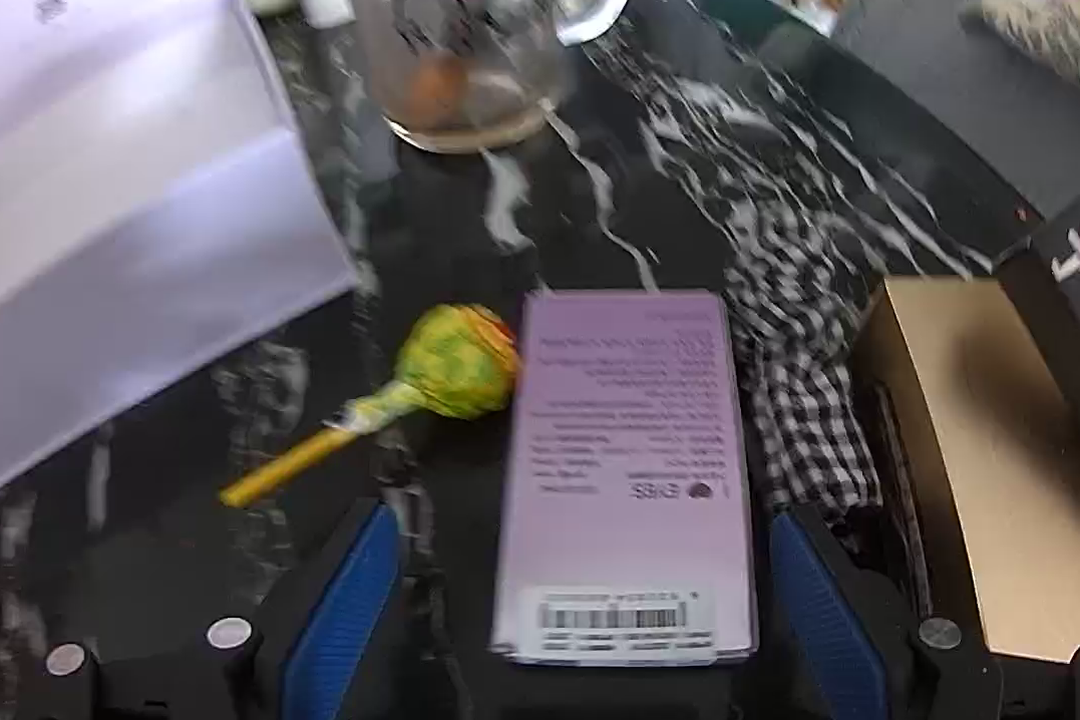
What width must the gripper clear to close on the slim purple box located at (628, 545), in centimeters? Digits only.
4.8
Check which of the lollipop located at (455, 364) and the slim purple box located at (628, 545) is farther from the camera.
lollipop
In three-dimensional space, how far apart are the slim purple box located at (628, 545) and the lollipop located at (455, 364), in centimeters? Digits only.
5.6
